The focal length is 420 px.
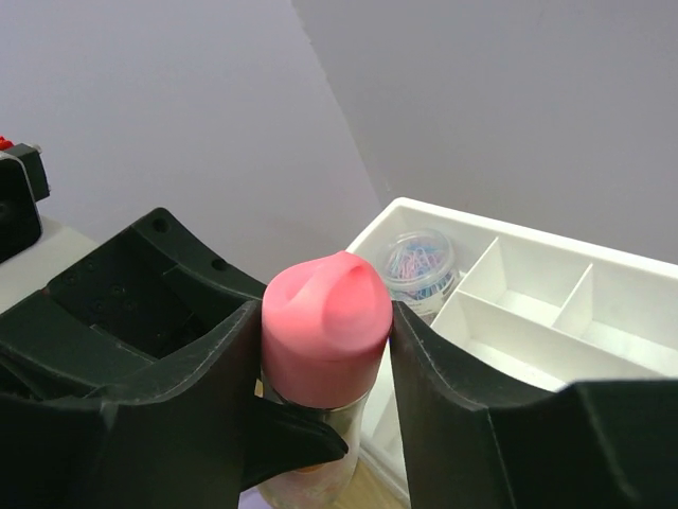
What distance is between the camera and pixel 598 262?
24.4cm

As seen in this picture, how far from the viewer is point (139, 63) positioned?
46.6 cm

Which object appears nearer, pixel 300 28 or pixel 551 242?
pixel 551 242

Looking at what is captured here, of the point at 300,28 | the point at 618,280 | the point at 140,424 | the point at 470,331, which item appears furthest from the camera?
the point at 300,28

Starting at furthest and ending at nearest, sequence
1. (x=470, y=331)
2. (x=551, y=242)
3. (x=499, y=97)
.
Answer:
(x=499, y=97) → (x=470, y=331) → (x=551, y=242)

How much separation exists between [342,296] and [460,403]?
0.213 ft

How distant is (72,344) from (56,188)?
419 mm

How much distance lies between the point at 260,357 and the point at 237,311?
0.017m

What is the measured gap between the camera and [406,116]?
1.658ft

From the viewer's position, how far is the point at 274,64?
0.547 metres

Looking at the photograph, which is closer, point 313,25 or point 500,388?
point 500,388

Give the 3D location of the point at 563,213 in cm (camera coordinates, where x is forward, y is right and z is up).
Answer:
(40.1, 21.5, 4.2)

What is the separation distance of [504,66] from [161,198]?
0.425 meters

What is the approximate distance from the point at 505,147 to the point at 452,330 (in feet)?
0.711

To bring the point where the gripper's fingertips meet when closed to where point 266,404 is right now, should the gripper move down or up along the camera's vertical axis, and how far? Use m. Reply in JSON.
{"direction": "down", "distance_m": 0.029}

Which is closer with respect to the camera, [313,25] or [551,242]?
[551,242]

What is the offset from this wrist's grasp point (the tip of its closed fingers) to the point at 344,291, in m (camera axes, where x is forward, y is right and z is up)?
(-0.026, 0.007, 0.010)

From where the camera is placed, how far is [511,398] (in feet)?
0.219

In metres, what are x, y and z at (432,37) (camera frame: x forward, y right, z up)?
(0.387, 0.085, 0.205)

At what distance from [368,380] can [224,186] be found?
495 mm

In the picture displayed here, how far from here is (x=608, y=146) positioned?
316 mm

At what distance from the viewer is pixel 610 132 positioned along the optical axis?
12.07 inches

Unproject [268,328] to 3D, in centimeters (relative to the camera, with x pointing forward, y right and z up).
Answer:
(12.4, -2.2, -2.1)

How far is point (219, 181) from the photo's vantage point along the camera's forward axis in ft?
1.866

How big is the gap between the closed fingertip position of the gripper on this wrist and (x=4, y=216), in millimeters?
130

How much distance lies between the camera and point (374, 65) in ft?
1.598

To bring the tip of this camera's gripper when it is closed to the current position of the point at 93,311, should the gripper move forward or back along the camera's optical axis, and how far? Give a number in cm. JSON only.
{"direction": "forward", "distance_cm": 1.9}
